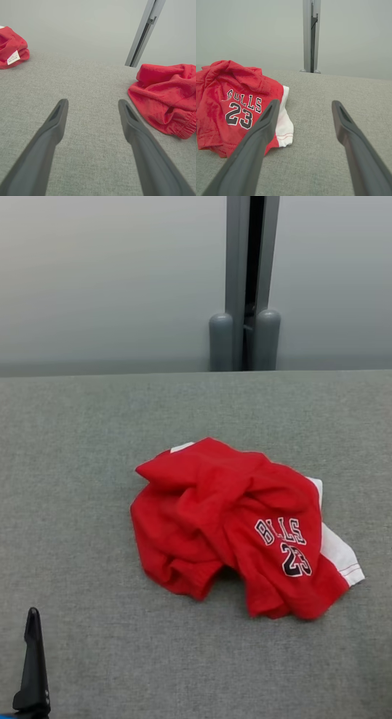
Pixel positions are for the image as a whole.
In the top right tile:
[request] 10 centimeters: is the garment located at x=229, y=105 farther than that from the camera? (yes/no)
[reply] yes
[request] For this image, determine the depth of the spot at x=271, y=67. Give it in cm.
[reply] roughly 75.3 centimeters
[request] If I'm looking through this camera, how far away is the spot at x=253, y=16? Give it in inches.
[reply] roughly 24.6 inches
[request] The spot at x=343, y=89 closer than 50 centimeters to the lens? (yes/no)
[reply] yes
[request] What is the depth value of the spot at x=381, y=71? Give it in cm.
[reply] roughly 59.5 centimeters
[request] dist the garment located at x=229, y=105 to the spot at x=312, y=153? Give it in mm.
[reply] roughly 124 millimeters
